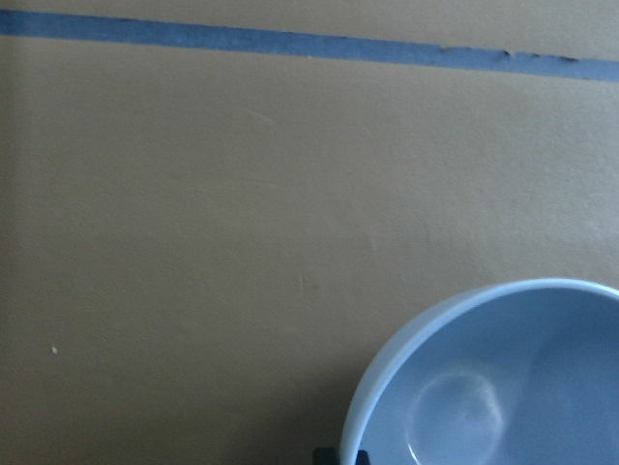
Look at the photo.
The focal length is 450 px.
Q: From the camera, how far is point <10, 286>?
A) 171 mm
B) 360 mm
A: A
Q: what depth is point <228, 166> at
A) 29 mm
B) 100 mm
C) 186 mm
D) 53 mm
A: C
Q: Quick one: depth of point <486, 341>?
A) 181 mm
B) 309 mm
A: A
Q: In this picture, how far from the camera is point <223, 105>?
A) 85 mm
B) 185 mm
A: B
Q: I need to know: is point <107, 248> over 80 mm from the camera?
A) Yes
B) No
A: A
Q: How much distance separates the camera from point <483, 32>?
A) 444 mm
B) 205 mm
C) 960 mm
A: B
Q: How far from the camera would you say point <57, 136> is?
A) 95 mm
B) 175 mm
A: B
Q: Give the 3D distance separating point <10, 286> and point <228, 166>.
A) 95 mm
B) 222 mm
C) 146 mm
A: A
